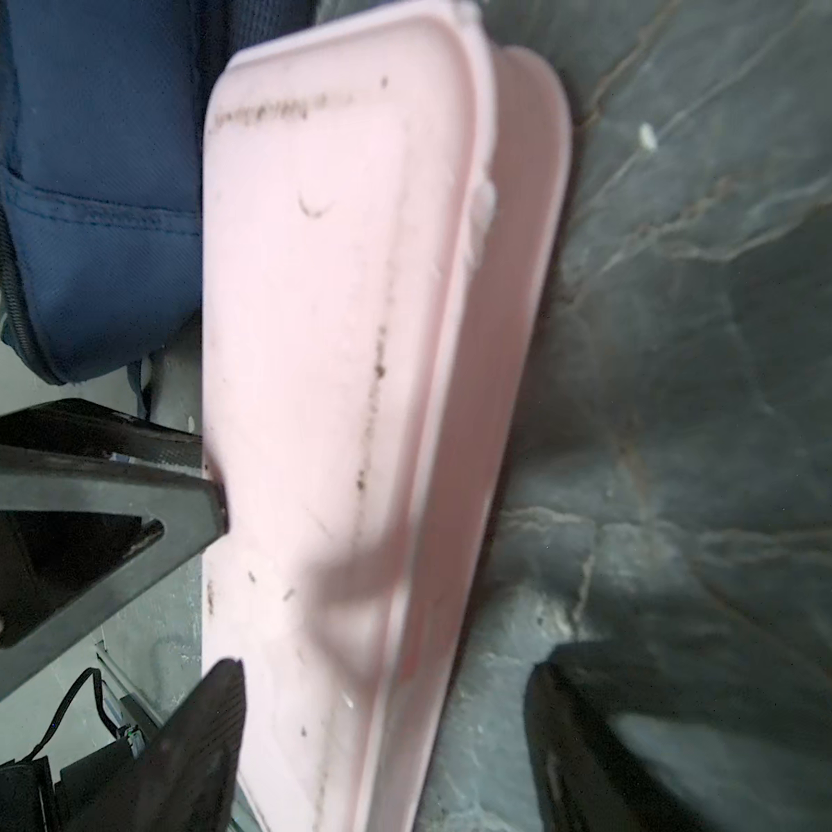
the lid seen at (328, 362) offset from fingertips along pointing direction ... 2.5 cm
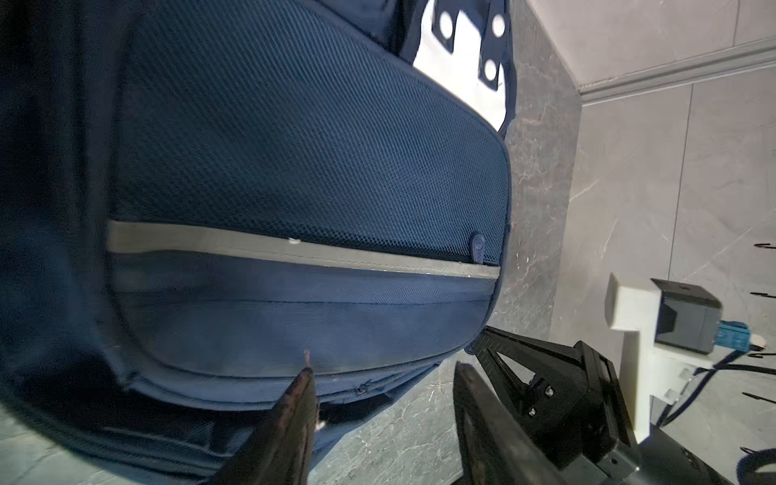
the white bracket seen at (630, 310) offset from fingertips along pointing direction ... 6.2 cm
